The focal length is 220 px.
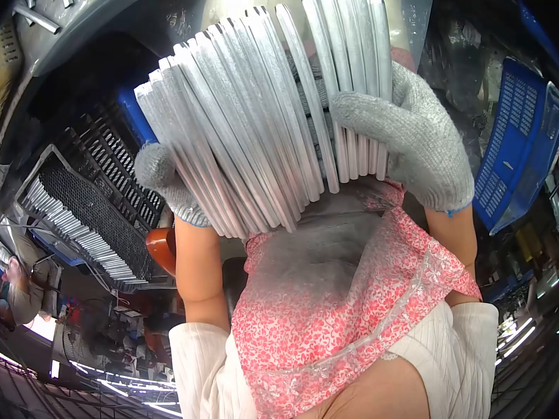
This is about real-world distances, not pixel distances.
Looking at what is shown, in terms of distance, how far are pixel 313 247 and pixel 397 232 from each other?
3.82 inches

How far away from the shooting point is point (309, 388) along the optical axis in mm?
115

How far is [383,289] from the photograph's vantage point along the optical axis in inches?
5.62

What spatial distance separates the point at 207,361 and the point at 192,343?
2.8cm

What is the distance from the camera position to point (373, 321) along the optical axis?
134mm

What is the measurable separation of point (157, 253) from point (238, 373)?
0.257 m

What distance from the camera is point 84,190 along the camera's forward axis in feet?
1.441

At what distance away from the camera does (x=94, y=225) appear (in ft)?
1.543

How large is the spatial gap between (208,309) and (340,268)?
20.6 centimetres

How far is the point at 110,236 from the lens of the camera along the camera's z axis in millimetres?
529

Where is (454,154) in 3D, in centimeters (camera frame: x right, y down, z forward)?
(11.6, -3.8, 10.3)

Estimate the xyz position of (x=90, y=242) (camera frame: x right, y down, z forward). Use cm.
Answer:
(-62.7, 10.2, 49.9)

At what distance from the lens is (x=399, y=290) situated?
14.1 cm

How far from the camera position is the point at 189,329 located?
0.210 meters

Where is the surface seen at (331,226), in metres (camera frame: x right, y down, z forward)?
(0.062, 0.020, 0.250)

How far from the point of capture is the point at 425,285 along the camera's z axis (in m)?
0.140
